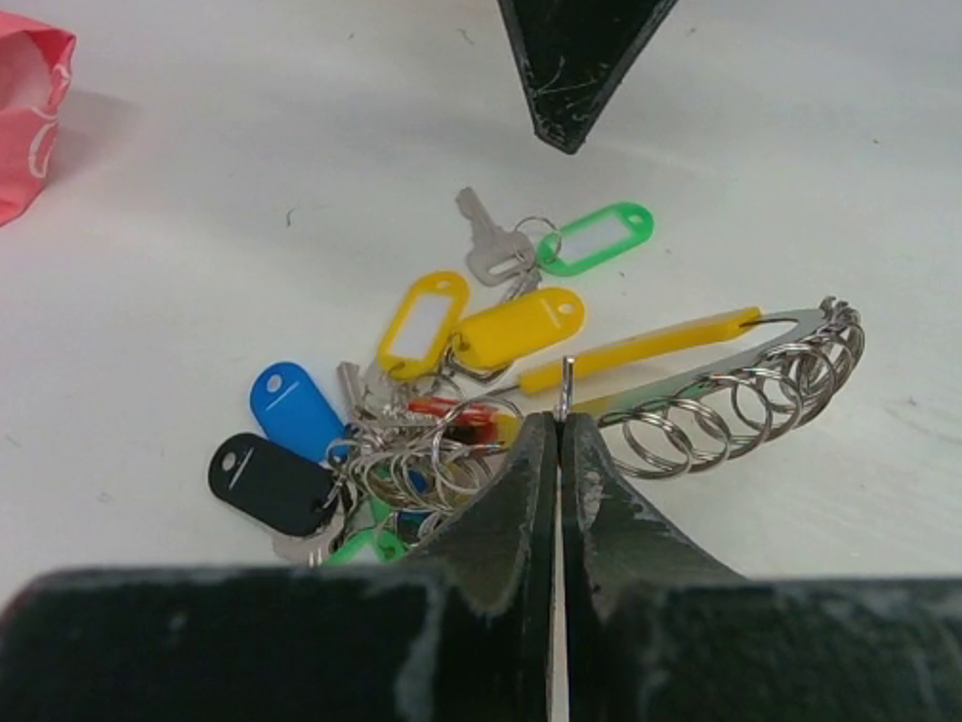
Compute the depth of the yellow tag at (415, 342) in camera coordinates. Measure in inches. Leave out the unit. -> 10
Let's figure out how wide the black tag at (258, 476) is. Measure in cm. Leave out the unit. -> 2
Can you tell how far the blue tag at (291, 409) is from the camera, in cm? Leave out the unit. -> 24
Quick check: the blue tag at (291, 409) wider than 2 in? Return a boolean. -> false
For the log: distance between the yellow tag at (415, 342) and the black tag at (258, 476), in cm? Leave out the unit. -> 7
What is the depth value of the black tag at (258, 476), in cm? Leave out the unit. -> 23
